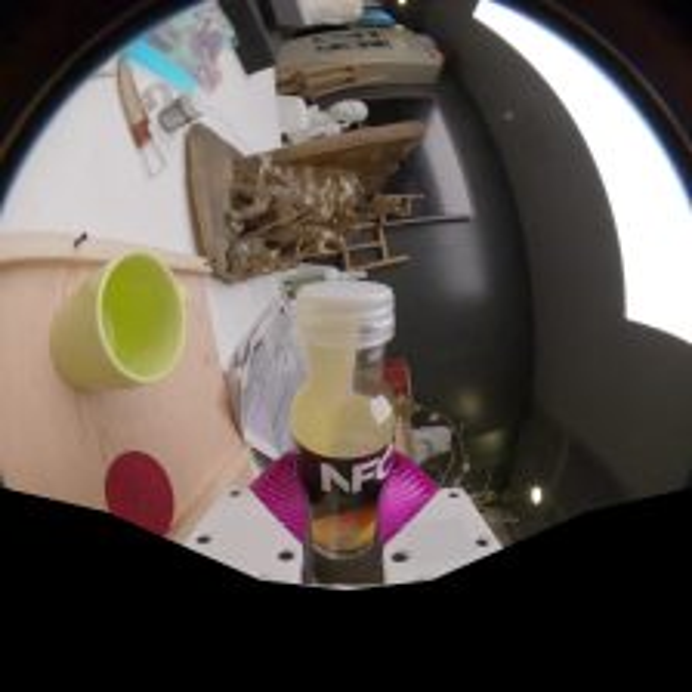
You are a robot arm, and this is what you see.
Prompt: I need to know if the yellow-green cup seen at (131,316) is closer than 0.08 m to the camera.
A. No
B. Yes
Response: A.

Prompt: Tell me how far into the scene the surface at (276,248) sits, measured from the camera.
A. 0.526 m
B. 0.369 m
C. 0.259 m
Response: A.

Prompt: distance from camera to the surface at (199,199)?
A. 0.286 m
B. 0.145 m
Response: A.

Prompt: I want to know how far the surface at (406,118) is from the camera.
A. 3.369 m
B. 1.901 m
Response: B.

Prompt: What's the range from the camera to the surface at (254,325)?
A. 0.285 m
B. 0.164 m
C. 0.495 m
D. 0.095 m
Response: C.

